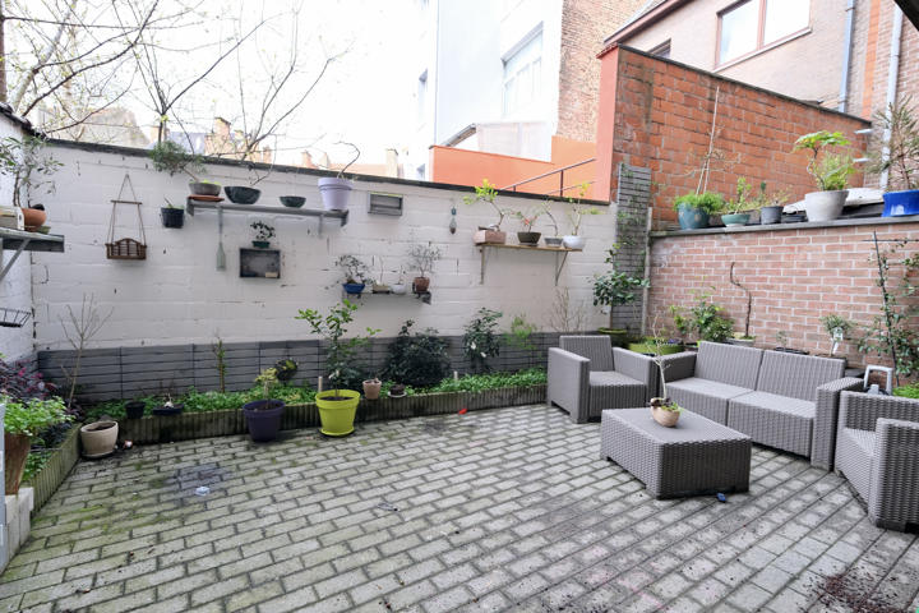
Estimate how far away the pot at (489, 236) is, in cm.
454.4
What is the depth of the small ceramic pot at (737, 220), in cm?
481.7
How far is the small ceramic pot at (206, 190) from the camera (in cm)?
352.1
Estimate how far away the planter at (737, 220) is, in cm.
481.7
